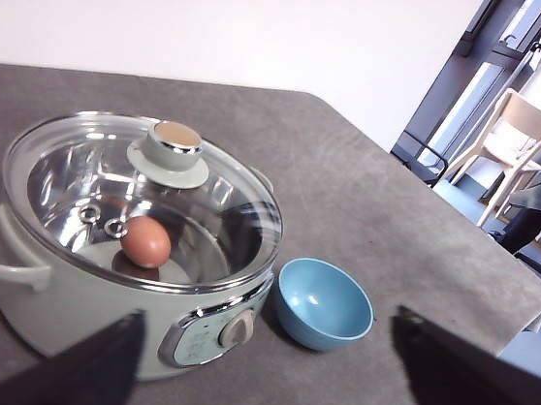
Q: Is the brown egg at <145, 241> closer to the image's right edge than to its left edge?
A: no
Q: If you cut the picture in two and binned the half with the steamer at <129, 262>, which half, right or left, did you bin?
A: left
Q: To look directly at the steamer at <129, 262>, should a person sharing the camera's viewpoint turn left or right?
A: left
Q: Counting pixel columns from the left edge, does the brown egg at <145, 241> come after the middle column?
A: no
